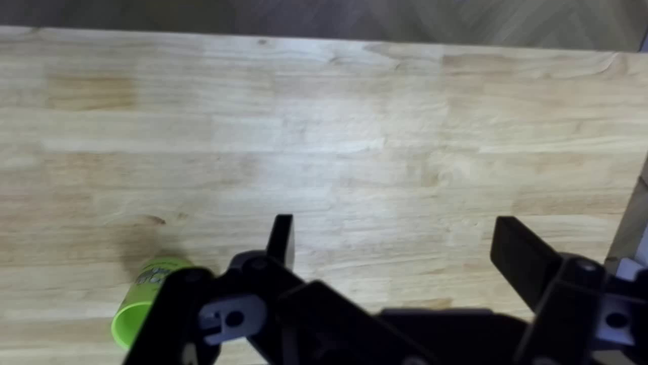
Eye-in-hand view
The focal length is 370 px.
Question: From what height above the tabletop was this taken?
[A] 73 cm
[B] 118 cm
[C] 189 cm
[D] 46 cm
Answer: D

